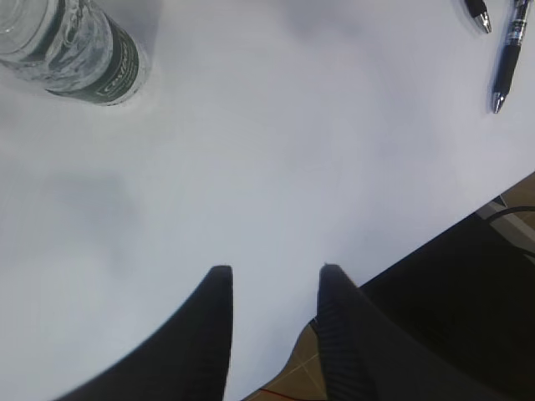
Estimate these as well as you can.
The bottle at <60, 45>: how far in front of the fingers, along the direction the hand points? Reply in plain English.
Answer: Looks like 12.1 cm.
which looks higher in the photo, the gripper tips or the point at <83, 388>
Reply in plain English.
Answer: In the photo, the gripper tips appear higher than the point at <83, 388>.
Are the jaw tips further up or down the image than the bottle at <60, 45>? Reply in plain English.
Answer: In the image, the jaw tips appear further down.
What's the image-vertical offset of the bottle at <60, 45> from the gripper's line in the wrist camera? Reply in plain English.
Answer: About 6.4 cm up.
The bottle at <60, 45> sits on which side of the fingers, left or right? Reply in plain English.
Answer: The bottle at <60, 45>? left.
